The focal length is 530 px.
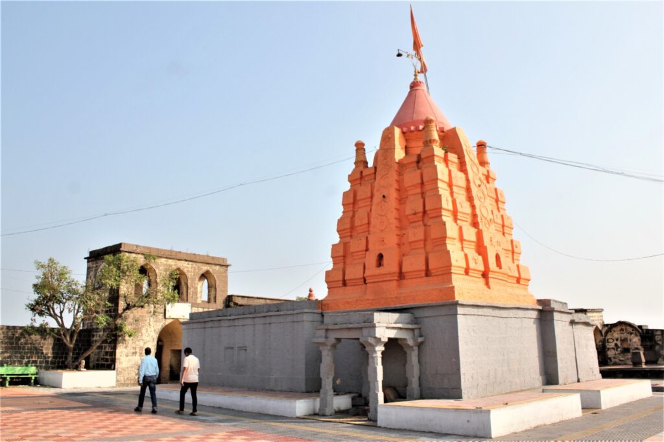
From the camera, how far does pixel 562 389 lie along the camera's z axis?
12227mm

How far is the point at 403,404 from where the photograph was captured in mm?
9898

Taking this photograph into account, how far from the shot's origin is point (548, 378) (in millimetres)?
14156

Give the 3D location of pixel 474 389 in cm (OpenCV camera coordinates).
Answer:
(313, 368, 1162)

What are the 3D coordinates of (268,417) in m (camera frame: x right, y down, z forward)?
(-1.36, 4.23, 11.41)

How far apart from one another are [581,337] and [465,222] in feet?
19.2

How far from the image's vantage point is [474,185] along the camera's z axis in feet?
49.1

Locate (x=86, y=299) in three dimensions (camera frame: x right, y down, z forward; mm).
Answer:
(-9623, 3089, 20812)

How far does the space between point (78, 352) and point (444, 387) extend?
16884 millimetres

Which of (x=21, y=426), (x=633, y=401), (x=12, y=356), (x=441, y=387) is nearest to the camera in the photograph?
(x=21, y=426)

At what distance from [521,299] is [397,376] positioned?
442 centimetres

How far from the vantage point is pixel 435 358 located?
11680 millimetres

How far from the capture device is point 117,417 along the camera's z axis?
1109 cm

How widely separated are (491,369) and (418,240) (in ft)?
11.6

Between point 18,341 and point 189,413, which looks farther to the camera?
point 18,341

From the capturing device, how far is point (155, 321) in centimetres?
2350

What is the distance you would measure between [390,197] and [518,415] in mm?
6835

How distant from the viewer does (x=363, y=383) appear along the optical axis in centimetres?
1280

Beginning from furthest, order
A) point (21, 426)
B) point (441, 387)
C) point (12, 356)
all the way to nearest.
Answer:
point (12, 356) > point (441, 387) > point (21, 426)

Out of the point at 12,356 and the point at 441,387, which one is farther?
the point at 12,356

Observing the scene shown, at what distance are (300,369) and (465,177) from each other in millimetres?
6856

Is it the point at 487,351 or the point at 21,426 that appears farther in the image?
the point at 487,351

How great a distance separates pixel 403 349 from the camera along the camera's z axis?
12586mm
